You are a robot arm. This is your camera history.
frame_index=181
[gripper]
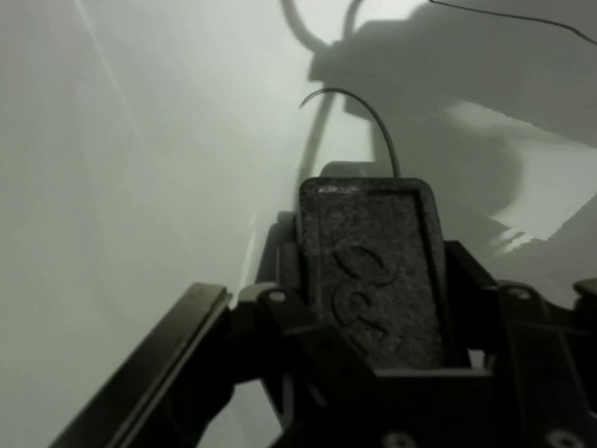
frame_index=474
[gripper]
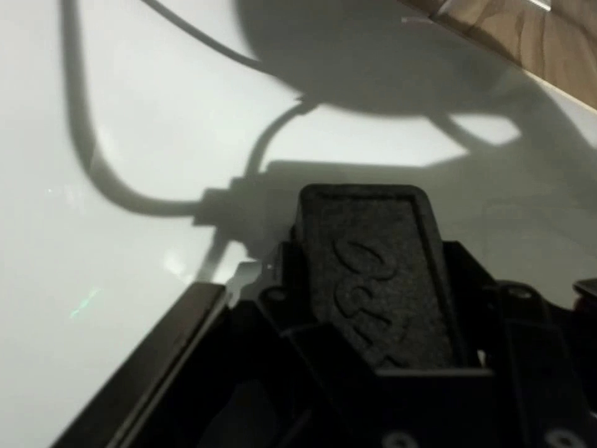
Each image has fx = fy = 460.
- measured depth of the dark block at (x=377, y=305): 5.4 in
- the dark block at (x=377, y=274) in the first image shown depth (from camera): 5.9 in
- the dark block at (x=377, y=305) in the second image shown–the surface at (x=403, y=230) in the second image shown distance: 1.3 in
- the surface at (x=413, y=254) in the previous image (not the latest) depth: 6.1 in
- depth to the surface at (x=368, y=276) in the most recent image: 5.7 in
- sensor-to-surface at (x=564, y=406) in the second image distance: 3.0 in
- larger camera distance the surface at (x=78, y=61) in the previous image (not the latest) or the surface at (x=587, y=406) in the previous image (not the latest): the surface at (x=78, y=61) in the previous image (not the latest)
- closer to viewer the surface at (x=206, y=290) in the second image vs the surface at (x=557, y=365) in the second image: the surface at (x=557, y=365) in the second image
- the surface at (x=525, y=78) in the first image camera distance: 10.3 in
